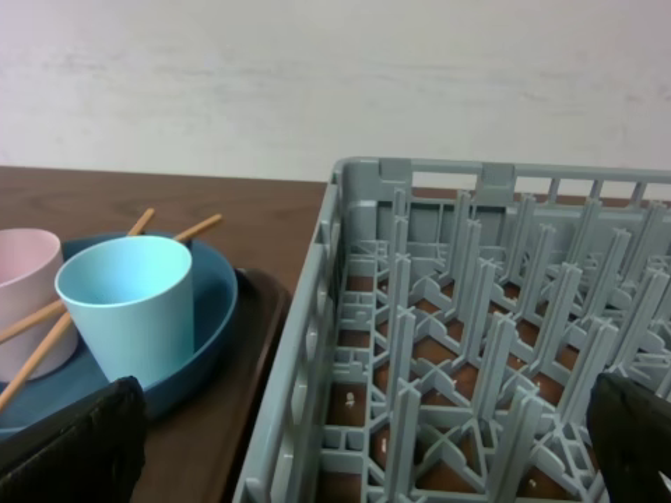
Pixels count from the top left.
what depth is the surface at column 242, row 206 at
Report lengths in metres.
Roughly 0.556 metres
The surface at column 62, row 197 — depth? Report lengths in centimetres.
Roughly 57.8 centimetres
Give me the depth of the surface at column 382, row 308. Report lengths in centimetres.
Roughly 37.4 centimetres
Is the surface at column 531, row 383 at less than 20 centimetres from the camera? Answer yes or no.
No
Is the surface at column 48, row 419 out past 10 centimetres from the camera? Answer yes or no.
No
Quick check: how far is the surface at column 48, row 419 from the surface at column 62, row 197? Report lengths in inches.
Roughly 23.3 inches
